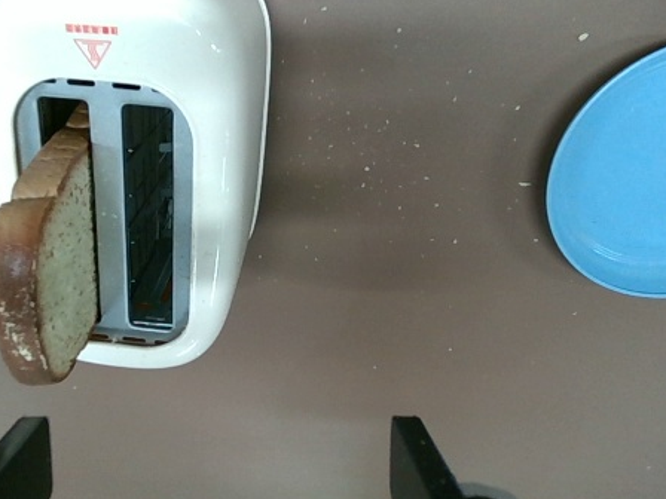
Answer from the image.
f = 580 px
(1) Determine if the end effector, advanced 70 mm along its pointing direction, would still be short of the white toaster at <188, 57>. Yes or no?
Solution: Yes.
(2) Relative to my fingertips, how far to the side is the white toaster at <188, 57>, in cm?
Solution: Left: 2.2 cm.
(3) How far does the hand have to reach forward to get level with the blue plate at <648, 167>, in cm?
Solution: About 26.0 cm.
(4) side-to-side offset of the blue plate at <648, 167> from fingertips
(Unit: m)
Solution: Right: 0.294 m.
